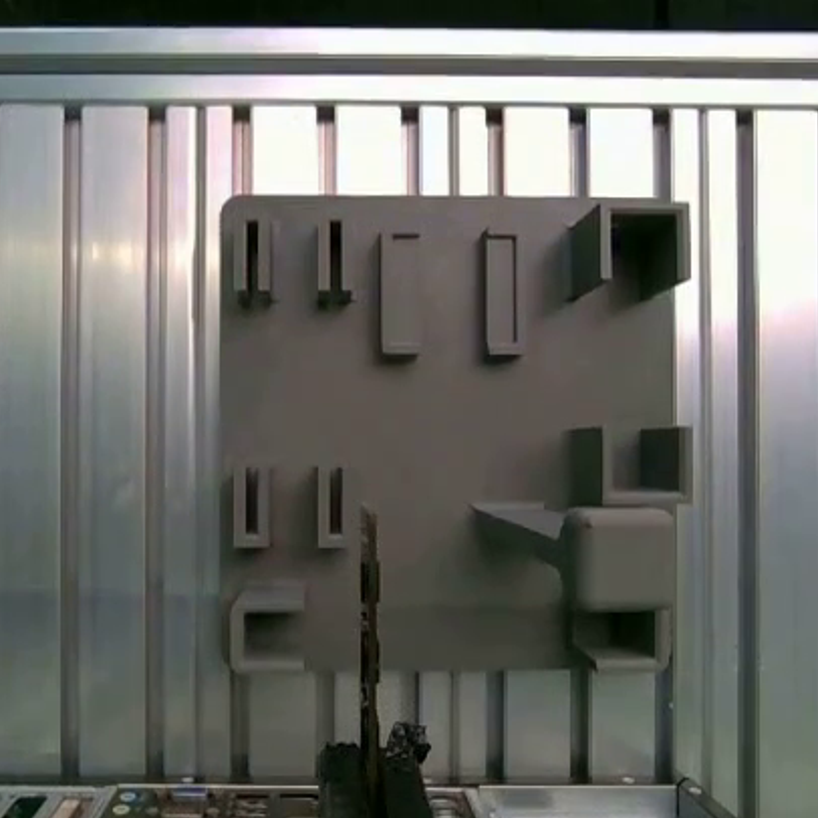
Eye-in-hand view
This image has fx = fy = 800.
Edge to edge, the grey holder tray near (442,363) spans 20.0 cm.
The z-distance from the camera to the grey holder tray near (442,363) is 36.4 cm.
